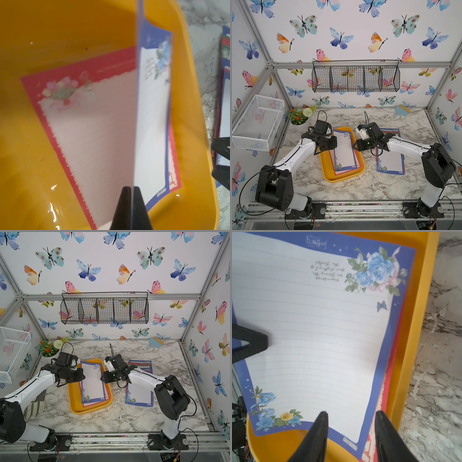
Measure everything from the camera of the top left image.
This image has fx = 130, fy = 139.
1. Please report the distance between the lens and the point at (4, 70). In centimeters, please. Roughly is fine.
~15 centimeters.
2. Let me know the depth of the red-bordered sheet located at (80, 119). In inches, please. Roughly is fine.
~7 inches.
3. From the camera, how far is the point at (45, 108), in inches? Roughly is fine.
~6 inches.
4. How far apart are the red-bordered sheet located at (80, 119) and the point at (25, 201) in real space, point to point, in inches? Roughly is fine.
~4 inches.
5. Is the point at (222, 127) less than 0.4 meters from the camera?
Yes.
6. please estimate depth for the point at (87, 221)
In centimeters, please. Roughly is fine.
~19 centimeters.
